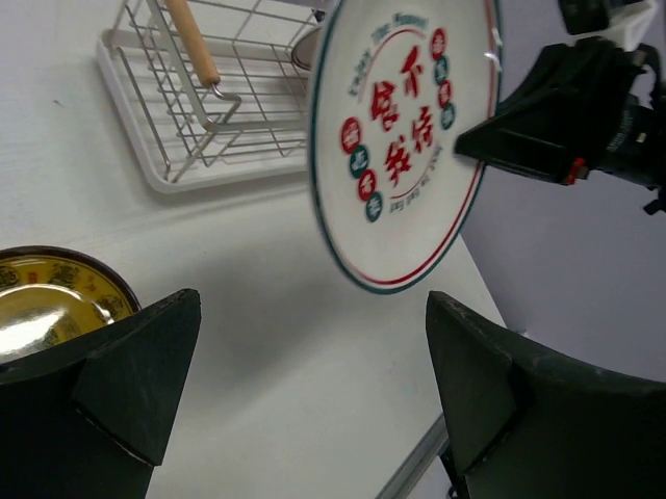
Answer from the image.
(1) Lateral offset direction of the yellow patterned plate near [60, 295] relative to the TCP: left or right?
Solution: left
(2) Along the approach axis only, how far from the fingertips to the yellow patterned plate near [60, 295] (cm)?
Solution: 9.9 cm
